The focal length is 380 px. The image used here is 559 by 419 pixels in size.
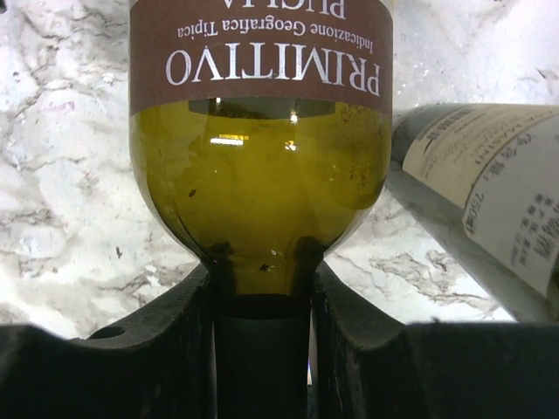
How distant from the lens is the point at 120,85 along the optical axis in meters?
0.25

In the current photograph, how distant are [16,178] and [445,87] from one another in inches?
11.72

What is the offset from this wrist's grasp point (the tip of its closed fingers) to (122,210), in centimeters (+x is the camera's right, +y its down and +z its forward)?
(-10.7, -1.9, 12.1)

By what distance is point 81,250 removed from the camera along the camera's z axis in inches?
11.00

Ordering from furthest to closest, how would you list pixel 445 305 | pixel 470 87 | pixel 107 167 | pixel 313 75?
pixel 445 305, pixel 107 167, pixel 470 87, pixel 313 75

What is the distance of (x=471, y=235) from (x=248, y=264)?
76 mm

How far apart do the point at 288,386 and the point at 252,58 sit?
0.281 feet

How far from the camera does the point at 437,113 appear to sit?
0.675 feet

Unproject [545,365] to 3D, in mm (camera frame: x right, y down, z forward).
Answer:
(23, 13, 32)

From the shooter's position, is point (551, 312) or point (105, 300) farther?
point (105, 300)

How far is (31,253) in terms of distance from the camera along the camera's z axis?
28.2 cm

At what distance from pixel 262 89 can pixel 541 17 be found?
240 millimetres

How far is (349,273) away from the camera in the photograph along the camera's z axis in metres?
0.28

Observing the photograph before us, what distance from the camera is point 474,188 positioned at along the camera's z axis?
0.410ft

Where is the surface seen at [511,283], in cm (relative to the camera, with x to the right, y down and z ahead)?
(6.3, 2.0, 10.3)

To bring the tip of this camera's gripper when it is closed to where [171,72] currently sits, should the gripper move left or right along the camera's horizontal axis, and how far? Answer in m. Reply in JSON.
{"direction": "left", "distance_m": 0.018}

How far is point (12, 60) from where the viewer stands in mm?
243

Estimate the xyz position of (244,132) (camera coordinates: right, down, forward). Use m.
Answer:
(-0.007, -0.016, 0.079)

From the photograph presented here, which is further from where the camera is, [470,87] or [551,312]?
[470,87]

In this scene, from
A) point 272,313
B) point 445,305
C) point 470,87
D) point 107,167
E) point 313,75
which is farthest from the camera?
point 445,305

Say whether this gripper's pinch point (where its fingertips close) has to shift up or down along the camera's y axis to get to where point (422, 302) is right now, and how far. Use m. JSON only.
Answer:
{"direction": "down", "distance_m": 0.050}

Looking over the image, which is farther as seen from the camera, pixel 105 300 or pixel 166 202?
pixel 105 300

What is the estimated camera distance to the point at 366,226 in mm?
268

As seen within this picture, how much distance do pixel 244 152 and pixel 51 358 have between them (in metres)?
0.05

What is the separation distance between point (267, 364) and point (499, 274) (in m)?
0.07

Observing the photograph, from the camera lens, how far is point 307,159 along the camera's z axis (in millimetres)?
82

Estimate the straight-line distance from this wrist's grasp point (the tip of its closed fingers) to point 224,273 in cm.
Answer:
4.8
